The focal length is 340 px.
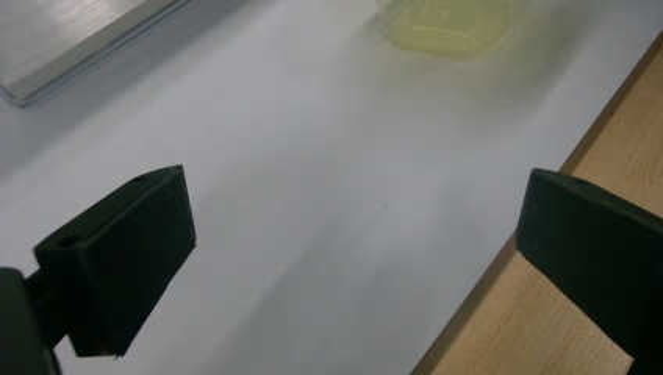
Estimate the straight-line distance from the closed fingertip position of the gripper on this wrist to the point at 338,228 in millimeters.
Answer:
33

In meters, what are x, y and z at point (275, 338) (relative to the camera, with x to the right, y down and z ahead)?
(-0.020, 0.054, 0.121)

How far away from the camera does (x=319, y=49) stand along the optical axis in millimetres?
197

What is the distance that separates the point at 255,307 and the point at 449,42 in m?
0.168

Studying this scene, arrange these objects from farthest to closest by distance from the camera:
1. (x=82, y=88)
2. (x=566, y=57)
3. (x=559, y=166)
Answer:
(x=82, y=88) → (x=566, y=57) → (x=559, y=166)

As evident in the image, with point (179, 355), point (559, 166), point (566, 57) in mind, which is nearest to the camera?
point (179, 355)

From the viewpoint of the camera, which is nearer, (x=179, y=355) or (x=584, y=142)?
(x=179, y=355)

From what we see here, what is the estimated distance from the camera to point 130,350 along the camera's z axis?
0.411 ft

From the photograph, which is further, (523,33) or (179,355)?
(523,33)

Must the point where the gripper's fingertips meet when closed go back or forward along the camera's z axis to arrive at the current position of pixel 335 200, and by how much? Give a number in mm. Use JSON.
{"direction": "forward", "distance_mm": 35}

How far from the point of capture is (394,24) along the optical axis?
0.201m

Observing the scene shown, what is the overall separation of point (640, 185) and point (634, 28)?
8.8 centimetres

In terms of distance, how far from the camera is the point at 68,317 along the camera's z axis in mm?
55

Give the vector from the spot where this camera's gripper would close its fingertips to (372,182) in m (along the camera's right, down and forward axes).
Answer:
(0.008, -0.004, 0.038)

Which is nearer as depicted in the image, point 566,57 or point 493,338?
point 493,338

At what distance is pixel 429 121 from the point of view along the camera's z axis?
0.163m

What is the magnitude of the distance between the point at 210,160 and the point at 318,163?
5.4 cm

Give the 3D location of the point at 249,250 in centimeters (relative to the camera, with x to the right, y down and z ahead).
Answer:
(-3.4, 2.6, 14.0)

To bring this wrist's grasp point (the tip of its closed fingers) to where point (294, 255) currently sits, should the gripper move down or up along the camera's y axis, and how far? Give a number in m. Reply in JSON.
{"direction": "down", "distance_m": 0.025}

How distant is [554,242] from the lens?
83mm

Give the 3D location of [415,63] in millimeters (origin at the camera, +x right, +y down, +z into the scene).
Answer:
(45, -67, 183)

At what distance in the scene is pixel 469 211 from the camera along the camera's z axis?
0.137 m

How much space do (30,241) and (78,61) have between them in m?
0.115

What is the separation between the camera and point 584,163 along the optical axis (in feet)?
0.520

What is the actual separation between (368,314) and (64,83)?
0.228m

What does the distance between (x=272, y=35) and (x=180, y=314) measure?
0.165 meters

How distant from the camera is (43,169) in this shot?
0.580ft
